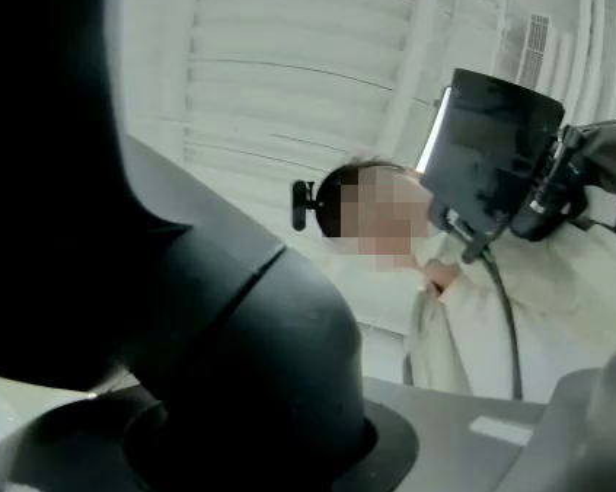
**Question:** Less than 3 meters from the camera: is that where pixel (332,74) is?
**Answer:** Yes.

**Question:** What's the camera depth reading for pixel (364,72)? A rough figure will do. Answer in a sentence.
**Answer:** The z-distance from the camera to pixel (364,72) is 1.4 meters.

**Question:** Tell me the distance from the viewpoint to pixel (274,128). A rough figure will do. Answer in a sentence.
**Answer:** Along the camera's viewing axis, pixel (274,128) is 1.6 meters out.

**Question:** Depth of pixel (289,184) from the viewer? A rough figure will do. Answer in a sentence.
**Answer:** Pixel (289,184) sits 1.9 meters from the camera.

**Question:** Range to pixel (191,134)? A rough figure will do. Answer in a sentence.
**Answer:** Measured from the camera, pixel (191,134) is 1.7 meters away.

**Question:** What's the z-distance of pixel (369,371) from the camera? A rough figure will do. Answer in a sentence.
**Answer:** From the viewpoint of this photo, pixel (369,371) is 2.0 meters away.

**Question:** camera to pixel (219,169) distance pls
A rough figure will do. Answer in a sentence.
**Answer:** Pixel (219,169) is at a depth of 1.9 meters.

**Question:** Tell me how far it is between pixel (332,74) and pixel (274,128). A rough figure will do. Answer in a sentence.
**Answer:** The segment joining pixel (332,74) and pixel (274,128) has a length of 0.6 meters.

